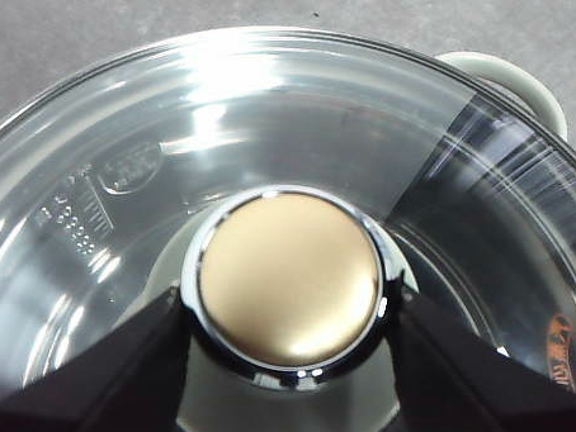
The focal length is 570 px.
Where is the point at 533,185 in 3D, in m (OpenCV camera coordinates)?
(0.089, -0.011, 0.209)

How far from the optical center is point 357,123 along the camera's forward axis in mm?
226

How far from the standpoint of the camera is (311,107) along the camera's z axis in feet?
0.74

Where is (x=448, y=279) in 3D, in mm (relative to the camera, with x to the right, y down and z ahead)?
(65, 25, 234)

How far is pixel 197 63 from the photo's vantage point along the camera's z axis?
217 mm

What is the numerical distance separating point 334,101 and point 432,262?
77 millimetres

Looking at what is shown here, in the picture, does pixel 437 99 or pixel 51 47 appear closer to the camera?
pixel 437 99

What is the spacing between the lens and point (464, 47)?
404mm

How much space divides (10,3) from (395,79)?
1.040 feet

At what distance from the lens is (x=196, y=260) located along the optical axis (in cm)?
11.8

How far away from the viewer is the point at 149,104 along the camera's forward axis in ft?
0.70

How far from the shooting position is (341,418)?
12.4 centimetres

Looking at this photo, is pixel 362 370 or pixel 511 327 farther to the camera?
pixel 511 327

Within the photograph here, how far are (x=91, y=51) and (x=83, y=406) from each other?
0.35m

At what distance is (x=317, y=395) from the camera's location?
0.393ft

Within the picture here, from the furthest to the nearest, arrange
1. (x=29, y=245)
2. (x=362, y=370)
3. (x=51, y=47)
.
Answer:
(x=51, y=47) > (x=29, y=245) > (x=362, y=370)

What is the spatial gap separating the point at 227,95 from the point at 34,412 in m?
0.16

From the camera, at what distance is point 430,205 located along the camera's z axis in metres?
0.23

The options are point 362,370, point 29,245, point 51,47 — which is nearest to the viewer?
point 362,370

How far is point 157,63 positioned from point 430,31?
25.9cm

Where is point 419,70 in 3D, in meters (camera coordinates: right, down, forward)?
(0.051, -0.057, 0.221)

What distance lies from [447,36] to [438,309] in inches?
13.40
